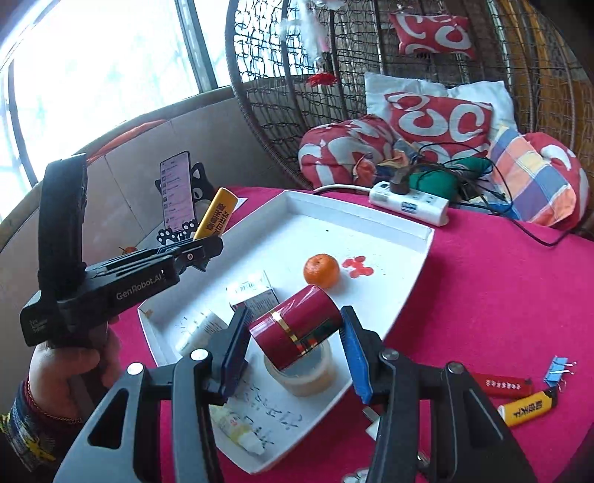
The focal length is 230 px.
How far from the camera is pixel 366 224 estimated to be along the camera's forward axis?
0.308m

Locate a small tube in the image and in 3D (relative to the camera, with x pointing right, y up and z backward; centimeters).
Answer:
[237,431], at (-4.7, -14.9, -14.2)

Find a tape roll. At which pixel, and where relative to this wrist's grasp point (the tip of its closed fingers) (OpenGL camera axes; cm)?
(307,371), offset (0.9, -5.1, -2.0)

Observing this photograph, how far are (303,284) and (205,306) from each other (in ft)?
0.437

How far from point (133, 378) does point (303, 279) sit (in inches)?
9.20

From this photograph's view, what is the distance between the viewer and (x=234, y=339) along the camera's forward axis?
3.52 inches

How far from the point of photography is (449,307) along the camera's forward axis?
7.81 inches

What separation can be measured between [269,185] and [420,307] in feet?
2.341

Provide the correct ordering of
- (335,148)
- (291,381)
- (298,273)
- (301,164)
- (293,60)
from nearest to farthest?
(291,381) < (298,273) < (335,148) < (301,164) < (293,60)

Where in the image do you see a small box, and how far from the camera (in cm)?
[252, 293], 23.7 cm

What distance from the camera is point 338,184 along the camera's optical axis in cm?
41.7

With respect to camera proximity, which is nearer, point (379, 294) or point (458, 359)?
point (458, 359)

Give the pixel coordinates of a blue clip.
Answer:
(557, 373)

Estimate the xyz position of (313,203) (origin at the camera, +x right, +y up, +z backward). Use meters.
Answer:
(0.031, 0.076, -0.358)

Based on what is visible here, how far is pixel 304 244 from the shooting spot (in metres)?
0.330

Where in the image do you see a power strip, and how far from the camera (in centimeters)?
[408, 204], 30.5 centimeters

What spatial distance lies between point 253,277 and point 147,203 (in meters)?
0.411

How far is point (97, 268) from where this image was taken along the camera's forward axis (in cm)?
13.6

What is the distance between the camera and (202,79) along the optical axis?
589 millimetres

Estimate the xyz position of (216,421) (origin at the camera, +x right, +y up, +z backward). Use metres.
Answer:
(-0.068, -0.148, -0.150)

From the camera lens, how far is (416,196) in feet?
1.018

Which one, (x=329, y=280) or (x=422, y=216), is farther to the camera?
(x=422, y=216)
